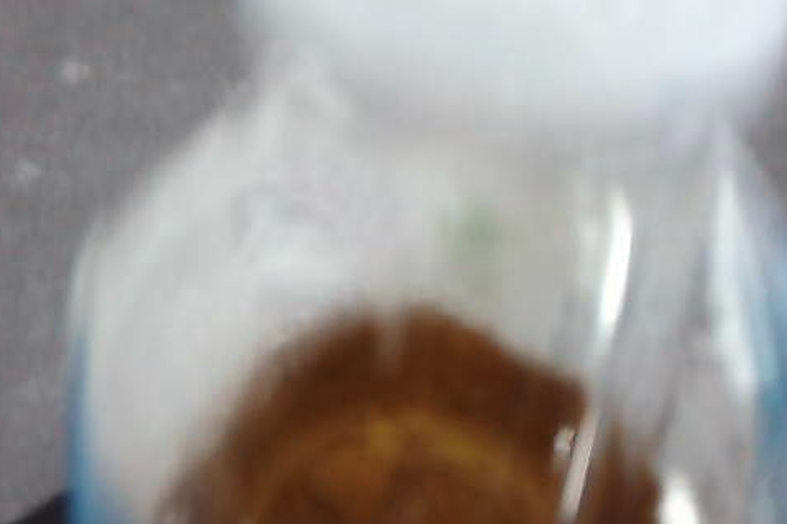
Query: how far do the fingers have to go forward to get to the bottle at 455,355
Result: 15.4 cm from the fingertips.
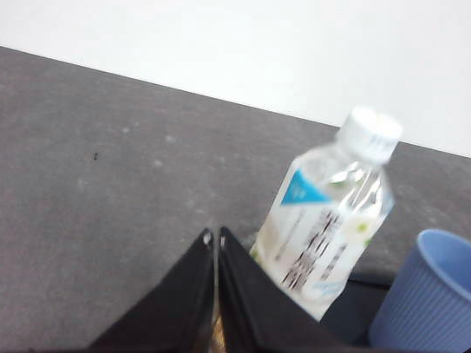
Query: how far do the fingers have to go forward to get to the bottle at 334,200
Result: 8.7 cm from the fingertips.
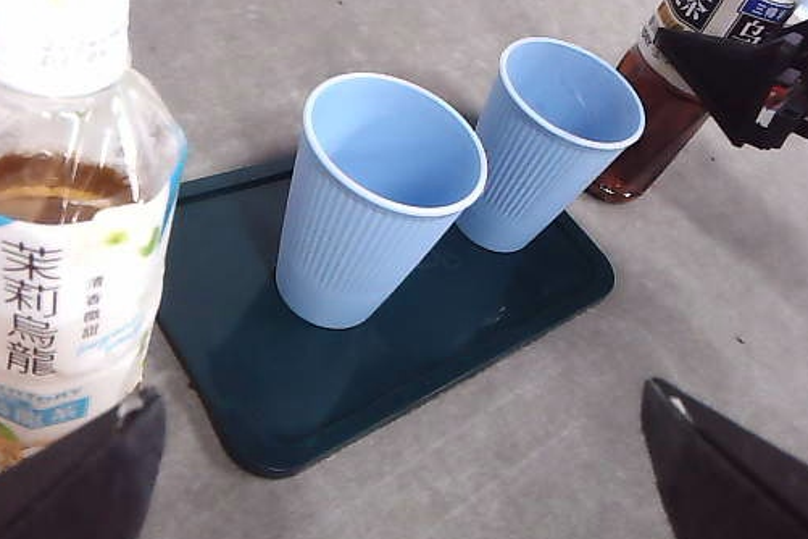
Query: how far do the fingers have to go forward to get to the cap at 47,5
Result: 4.7 cm from the fingertips.
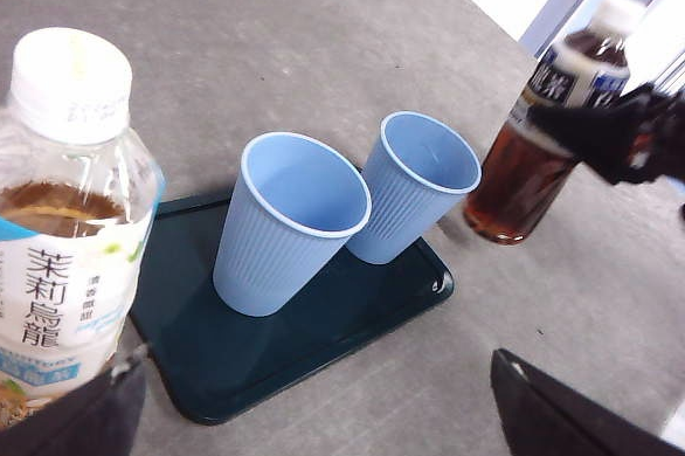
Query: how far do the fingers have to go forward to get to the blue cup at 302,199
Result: 24.8 cm from the fingertips.
